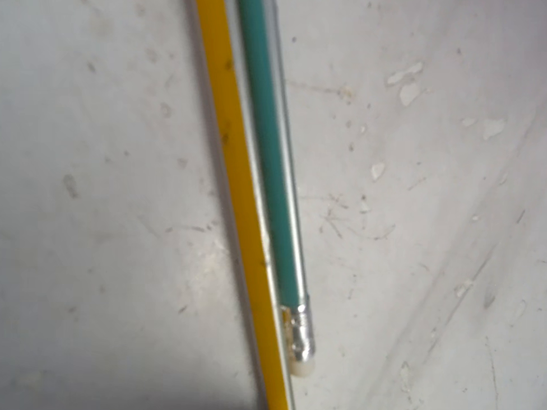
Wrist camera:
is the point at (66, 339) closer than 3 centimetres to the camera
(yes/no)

no

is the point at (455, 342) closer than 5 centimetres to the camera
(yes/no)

no

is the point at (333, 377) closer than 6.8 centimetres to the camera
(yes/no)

no

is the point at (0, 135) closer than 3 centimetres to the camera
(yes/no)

no

